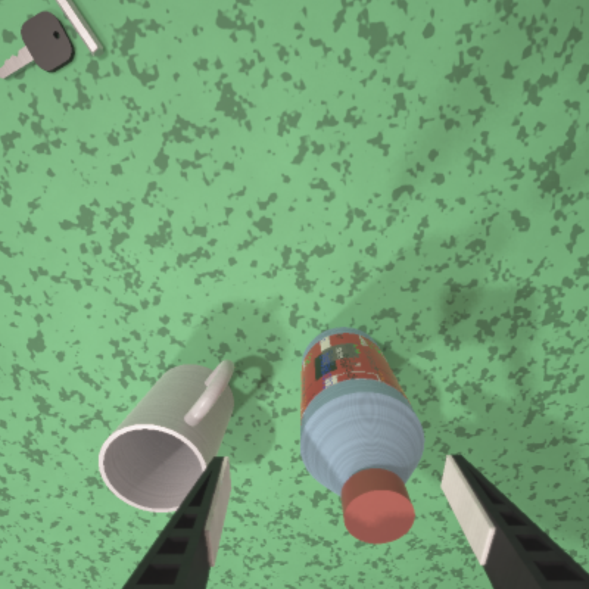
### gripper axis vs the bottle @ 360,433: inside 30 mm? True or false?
True

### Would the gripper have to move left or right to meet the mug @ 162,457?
left

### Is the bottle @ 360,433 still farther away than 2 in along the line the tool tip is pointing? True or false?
False

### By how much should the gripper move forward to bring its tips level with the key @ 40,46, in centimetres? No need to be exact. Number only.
17

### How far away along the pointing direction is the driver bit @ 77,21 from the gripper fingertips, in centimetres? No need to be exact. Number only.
16

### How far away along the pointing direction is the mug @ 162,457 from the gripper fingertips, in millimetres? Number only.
117

